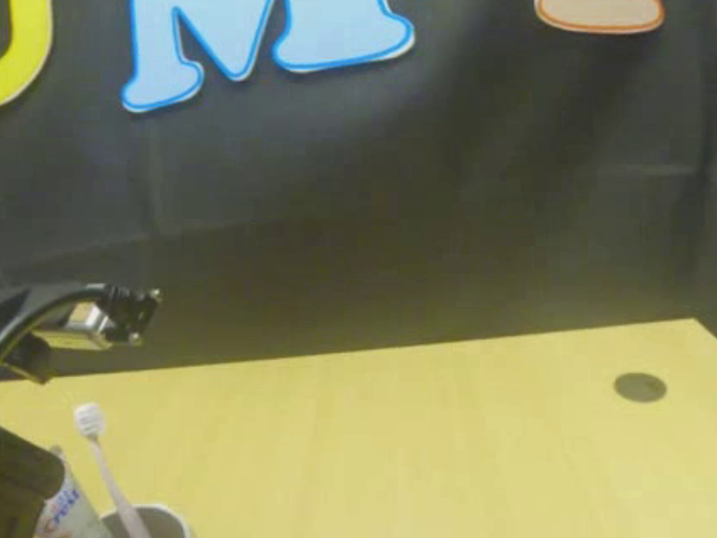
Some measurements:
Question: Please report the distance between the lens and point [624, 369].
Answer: 21.0 inches

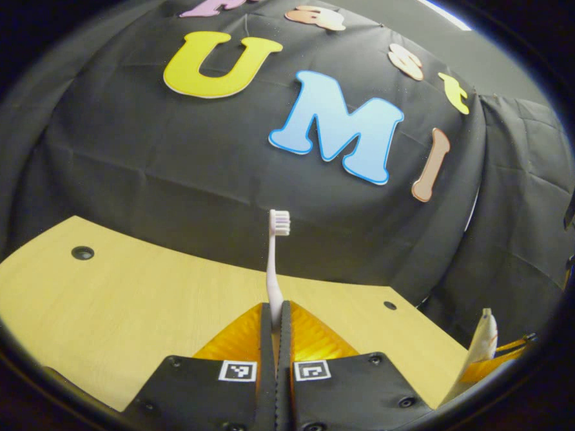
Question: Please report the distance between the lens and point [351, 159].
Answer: 21.7 inches

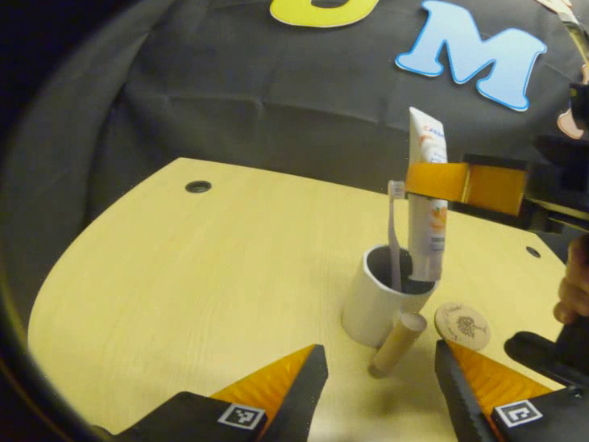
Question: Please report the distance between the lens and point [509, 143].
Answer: 19.4 inches

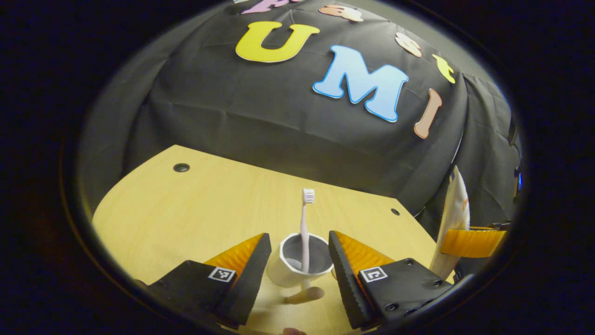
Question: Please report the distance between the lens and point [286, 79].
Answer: 17.2 inches

